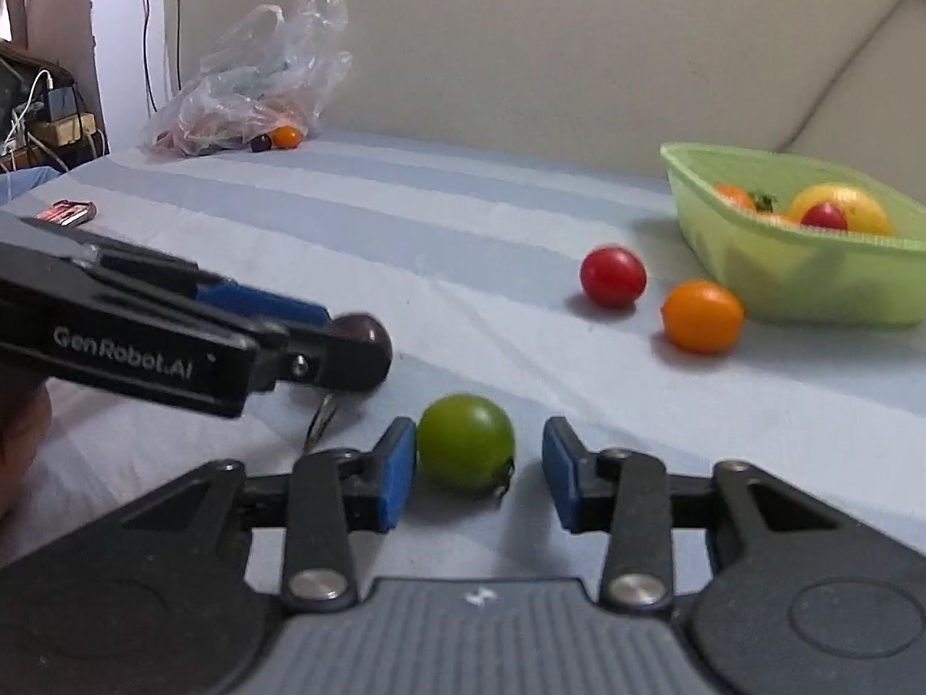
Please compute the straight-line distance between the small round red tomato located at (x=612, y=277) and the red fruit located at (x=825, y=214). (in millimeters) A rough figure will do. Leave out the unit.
104

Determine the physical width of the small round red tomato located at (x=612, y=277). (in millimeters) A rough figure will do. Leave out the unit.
29

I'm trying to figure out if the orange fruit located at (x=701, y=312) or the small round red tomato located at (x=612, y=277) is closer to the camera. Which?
orange fruit

